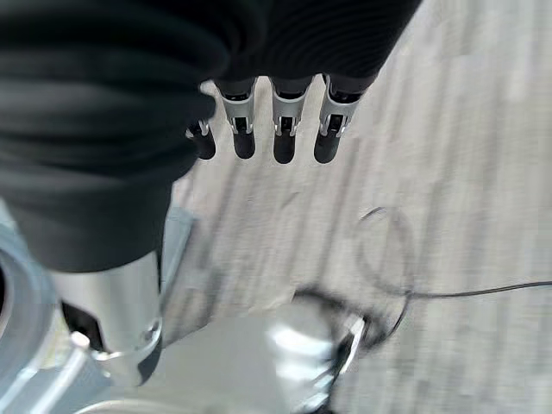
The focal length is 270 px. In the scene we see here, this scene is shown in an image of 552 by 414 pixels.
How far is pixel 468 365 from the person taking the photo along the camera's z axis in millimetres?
471

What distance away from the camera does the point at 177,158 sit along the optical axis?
0.06 metres

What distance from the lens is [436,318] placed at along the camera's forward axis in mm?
499

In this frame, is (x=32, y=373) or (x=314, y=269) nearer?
(x=32, y=373)

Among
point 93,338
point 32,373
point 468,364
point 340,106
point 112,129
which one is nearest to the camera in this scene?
point 112,129

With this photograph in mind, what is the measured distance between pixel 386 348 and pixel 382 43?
552mm

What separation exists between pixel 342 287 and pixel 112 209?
0.55 meters

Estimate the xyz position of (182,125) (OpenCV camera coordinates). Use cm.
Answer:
(-1.8, -2.1, 6.1)

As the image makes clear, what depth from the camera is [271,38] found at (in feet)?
0.22

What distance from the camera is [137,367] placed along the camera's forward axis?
8.5 cm

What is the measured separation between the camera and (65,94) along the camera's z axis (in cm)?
4.4

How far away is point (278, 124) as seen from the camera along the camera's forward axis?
168mm

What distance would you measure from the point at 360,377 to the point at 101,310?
21.85 inches

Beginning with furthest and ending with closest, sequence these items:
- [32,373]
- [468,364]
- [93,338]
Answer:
[468,364] > [32,373] > [93,338]

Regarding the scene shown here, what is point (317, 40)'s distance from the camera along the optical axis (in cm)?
7.0

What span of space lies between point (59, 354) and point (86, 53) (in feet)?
1.44

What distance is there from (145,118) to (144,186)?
1.3 cm

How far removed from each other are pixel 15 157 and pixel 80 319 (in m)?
0.04

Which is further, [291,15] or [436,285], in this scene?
[436,285]

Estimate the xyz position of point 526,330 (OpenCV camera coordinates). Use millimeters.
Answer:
(450, 189, 459)

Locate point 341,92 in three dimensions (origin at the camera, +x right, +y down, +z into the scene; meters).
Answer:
(0.035, -0.056, 0.121)

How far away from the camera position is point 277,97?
14.4cm

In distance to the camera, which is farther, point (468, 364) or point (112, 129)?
point (468, 364)
